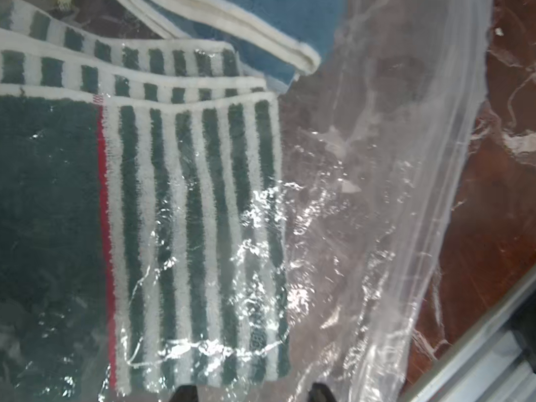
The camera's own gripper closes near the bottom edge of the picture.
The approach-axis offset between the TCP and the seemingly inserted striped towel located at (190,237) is eight centimetres.
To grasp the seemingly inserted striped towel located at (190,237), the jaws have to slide left.
